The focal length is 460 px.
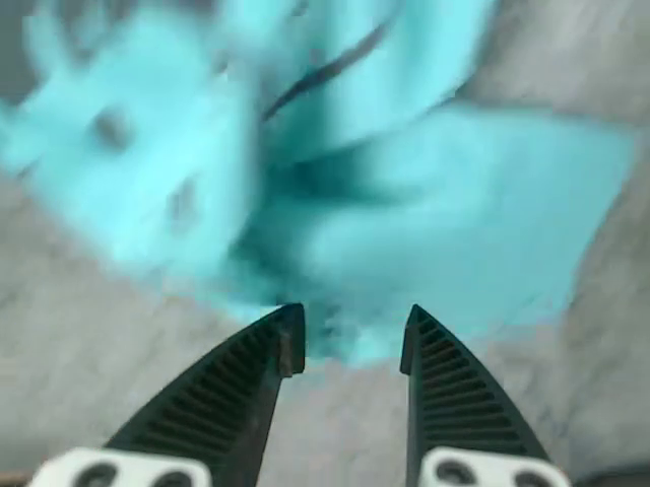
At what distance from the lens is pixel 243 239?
6.31 inches

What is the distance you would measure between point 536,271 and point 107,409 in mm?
182

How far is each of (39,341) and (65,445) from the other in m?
0.058

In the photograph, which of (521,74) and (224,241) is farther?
(224,241)

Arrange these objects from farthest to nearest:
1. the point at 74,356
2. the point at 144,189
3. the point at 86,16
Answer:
the point at 74,356, the point at 144,189, the point at 86,16

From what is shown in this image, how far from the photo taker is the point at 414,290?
0.168 meters

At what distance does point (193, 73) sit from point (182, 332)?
0.315ft

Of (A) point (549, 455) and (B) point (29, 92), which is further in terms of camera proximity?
(A) point (549, 455)

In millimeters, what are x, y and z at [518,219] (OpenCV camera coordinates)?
(62, -8, 155)

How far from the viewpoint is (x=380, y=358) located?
0.597 ft

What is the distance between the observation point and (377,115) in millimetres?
141

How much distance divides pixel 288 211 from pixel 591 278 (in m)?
0.110

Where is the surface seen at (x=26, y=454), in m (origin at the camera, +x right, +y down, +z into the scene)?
(-0.141, 0.096, 0.208)

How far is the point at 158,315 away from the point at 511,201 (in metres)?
0.134

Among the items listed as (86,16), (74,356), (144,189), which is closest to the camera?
(86,16)

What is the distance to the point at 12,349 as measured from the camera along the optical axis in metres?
0.183

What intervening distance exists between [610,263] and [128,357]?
7.28 inches

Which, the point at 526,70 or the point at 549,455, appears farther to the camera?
the point at 549,455

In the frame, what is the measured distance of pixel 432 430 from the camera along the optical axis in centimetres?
8.7

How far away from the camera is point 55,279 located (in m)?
0.169

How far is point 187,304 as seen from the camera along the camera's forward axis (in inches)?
6.79

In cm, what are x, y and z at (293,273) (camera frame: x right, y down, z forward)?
(-1.5, 1.1, 16.6)

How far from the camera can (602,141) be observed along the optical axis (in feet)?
0.471
